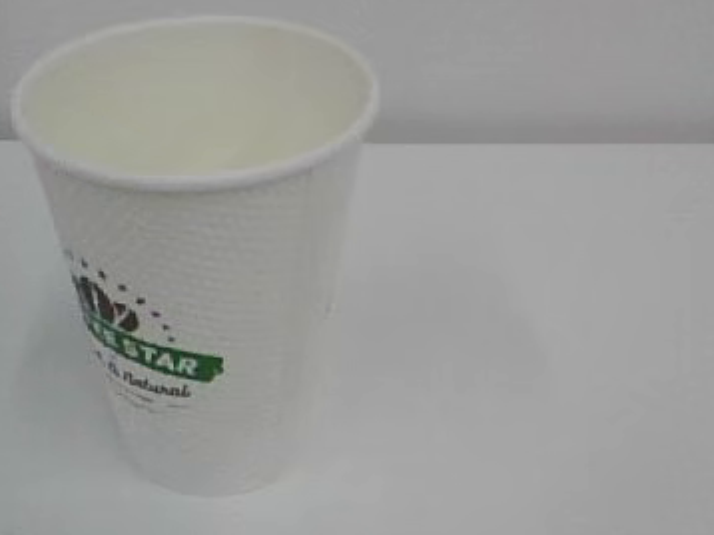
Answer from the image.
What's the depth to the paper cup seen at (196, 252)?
~22.0 centimetres
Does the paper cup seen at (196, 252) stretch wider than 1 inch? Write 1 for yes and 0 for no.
1
